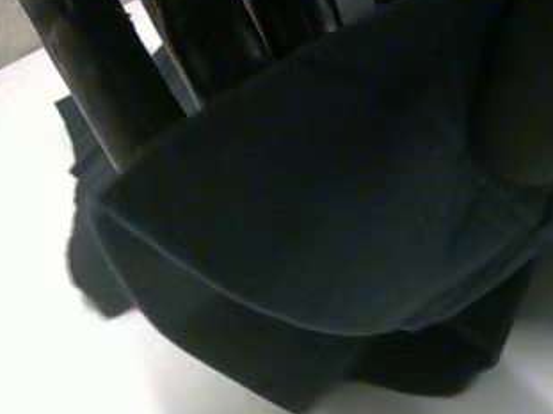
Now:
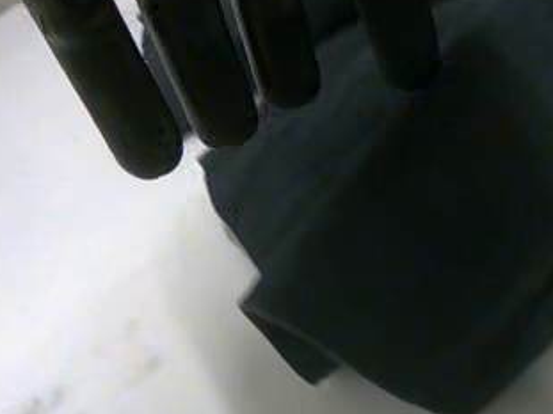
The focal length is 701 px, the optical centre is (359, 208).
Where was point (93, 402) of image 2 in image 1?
out of view
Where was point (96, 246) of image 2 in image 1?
out of view
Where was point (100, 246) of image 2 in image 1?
out of view
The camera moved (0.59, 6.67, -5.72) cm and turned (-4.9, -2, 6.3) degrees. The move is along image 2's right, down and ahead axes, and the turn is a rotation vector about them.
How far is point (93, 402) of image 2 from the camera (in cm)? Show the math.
Same point in image 1: out of view, so can't triangulate
Depth by eye: about 22.7 cm
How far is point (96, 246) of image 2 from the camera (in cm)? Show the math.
Same point in image 1: out of view, so can't triangulate
Depth by eye: about 29.5 cm
